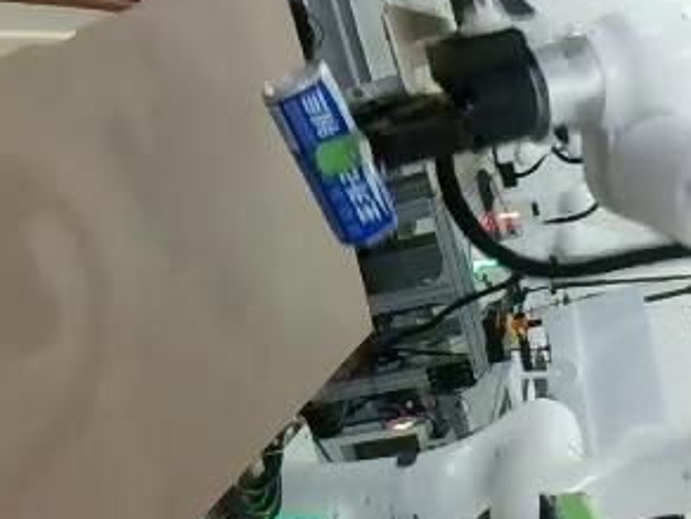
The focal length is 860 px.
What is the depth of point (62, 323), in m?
0.58
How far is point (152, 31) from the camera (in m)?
0.77
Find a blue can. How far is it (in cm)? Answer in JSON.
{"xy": [308, 107], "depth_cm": 58.9}
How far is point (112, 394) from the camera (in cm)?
61.6
